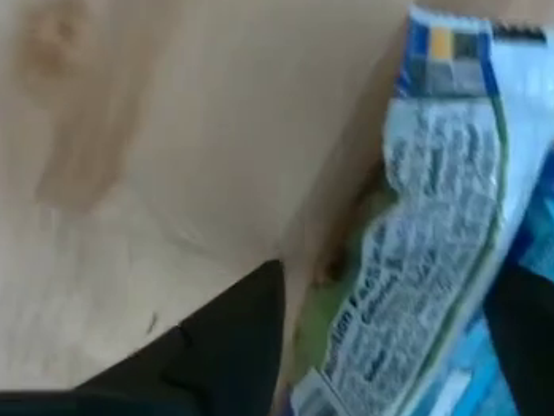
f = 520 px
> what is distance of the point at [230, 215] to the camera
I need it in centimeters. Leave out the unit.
10.8
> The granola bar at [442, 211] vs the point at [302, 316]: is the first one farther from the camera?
no
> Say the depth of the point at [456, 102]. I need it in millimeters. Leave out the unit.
78
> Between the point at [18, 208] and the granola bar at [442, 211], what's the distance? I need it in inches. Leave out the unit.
3.1
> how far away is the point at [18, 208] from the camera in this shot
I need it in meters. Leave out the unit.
0.102
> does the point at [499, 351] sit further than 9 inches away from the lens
no
